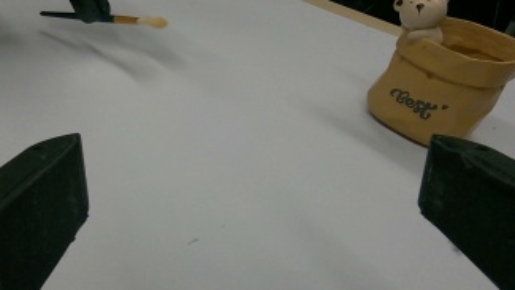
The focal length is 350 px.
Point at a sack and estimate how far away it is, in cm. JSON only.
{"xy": [434, 94], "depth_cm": 23.7}
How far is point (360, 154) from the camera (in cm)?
24.9
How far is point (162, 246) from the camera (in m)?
0.180
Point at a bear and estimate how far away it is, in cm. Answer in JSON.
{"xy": [422, 8], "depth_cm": 22.5}
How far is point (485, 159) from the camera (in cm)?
7.4
